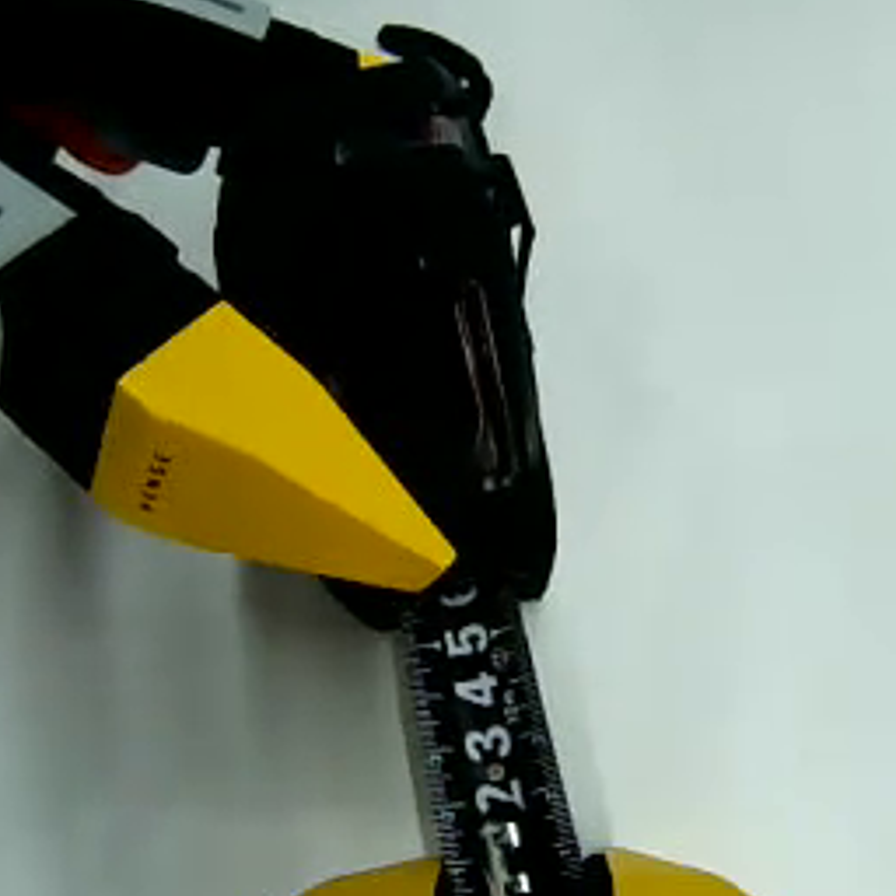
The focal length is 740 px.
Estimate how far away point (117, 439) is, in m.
0.090
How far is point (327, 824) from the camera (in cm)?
13.2
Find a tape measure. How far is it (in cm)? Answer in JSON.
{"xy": [488, 764], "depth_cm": 11.3}
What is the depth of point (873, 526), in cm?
15.2
